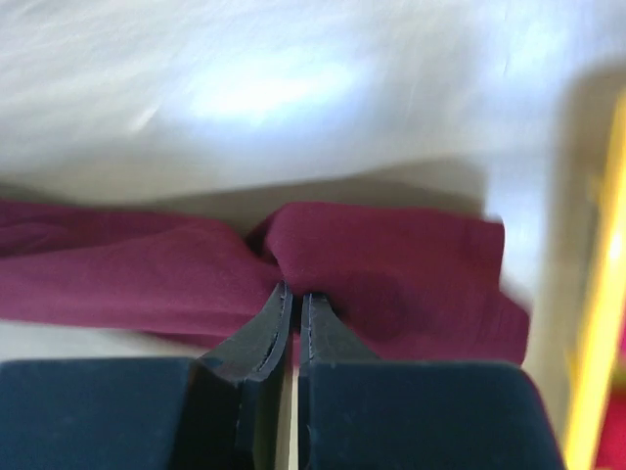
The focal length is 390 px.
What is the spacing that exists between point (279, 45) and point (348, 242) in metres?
0.156

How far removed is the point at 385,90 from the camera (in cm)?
24.0

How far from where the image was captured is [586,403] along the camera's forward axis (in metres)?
0.241

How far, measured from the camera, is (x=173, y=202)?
322mm

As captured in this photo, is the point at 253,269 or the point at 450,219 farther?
the point at 253,269

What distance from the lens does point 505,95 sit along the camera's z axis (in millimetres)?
222

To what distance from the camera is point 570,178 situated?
0.229 meters

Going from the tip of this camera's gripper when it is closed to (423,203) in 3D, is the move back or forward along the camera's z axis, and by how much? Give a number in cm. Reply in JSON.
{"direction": "forward", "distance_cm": 11.2}

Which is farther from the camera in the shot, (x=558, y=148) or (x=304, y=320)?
(x=558, y=148)

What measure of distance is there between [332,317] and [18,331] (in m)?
0.524

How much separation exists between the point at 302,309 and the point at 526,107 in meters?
0.193

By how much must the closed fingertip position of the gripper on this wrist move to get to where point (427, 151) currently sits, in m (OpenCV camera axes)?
(0.078, -0.075, 0.098)

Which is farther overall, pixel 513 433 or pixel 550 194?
pixel 550 194

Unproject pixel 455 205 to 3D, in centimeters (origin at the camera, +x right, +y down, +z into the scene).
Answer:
(9.3, -2.2, 25.6)

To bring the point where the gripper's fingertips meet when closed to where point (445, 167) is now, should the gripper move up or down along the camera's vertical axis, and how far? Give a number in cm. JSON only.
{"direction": "up", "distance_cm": 6.4}

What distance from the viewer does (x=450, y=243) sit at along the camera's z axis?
18.8 centimetres

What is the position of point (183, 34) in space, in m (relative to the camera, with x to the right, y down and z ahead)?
(-0.091, -0.140, 0.264)

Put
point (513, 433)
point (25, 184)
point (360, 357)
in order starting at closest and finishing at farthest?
point (513, 433) < point (360, 357) < point (25, 184)

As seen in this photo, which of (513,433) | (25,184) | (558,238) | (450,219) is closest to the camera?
(513,433)

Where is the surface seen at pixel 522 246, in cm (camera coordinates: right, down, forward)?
(13.7, 0.6, 25.3)

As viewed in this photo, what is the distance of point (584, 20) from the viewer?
0.199m

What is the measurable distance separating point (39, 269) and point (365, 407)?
12.59 inches

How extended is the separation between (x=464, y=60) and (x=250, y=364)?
219 mm

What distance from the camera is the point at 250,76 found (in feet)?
0.858

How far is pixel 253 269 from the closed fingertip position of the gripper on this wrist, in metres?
0.073

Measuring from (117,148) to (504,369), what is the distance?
34.7 centimetres

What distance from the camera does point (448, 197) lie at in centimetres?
25.5
